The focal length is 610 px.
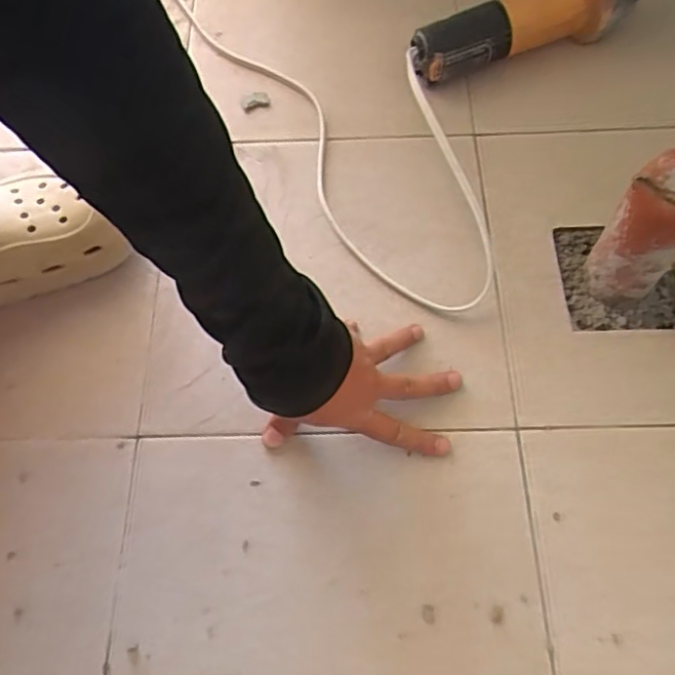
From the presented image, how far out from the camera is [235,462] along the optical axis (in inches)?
18.85

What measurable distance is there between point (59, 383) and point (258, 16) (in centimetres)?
45.3

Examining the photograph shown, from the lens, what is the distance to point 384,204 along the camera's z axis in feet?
1.87

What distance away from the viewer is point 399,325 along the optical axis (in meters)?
0.52

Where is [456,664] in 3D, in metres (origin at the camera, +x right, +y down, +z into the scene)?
(0.078, 0.217, 0.414)

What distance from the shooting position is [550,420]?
48.2 centimetres

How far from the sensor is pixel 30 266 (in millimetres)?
507

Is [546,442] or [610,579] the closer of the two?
[610,579]

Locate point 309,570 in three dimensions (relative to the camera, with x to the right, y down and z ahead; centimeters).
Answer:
(-2.0, 16.6, 44.3)

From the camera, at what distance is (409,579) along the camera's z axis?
1.439ft

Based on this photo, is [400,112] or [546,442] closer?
[546,442]

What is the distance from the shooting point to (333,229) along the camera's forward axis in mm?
557

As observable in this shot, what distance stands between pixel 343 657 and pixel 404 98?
0.50 metres

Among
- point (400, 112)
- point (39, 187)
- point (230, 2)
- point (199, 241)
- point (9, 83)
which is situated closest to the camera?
point (9, 83)

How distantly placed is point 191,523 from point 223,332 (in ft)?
0.59

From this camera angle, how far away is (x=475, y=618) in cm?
42.7

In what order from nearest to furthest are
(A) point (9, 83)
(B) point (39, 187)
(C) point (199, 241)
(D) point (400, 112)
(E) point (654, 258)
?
(A) point (9, 83) → (C) point (199, 241) → (E) point (654, 258) → (B) point (39, 187) → (D) point (400, 112)

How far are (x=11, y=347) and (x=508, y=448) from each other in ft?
1.38

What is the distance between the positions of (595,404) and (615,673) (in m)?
0.18

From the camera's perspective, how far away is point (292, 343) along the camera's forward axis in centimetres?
36.2

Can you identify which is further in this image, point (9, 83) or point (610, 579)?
point (610, 579)

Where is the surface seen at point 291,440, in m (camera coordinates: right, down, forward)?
(-0.036, 0.080, 0.482)

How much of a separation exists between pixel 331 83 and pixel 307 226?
177 mm
